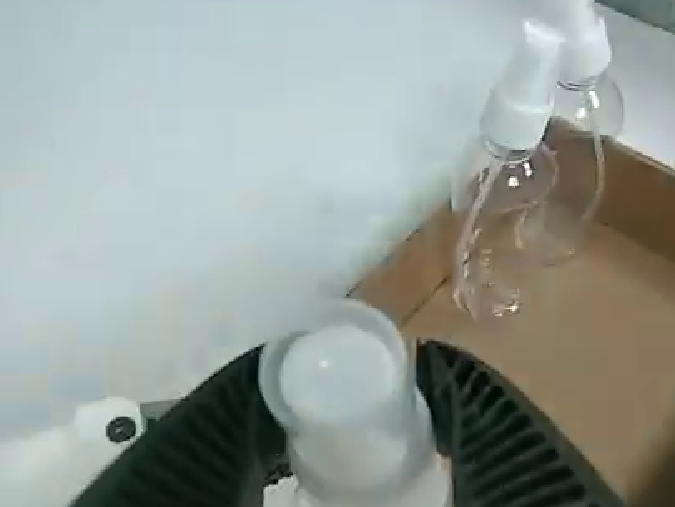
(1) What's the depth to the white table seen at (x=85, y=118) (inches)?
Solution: 17.7 in
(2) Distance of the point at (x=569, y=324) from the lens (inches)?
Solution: 13.0 in
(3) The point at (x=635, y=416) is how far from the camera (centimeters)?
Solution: 29.9 cm
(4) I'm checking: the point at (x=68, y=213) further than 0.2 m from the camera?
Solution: yes
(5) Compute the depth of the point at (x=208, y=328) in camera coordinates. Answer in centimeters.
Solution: 34.9 cm
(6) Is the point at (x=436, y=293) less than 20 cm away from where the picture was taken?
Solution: no
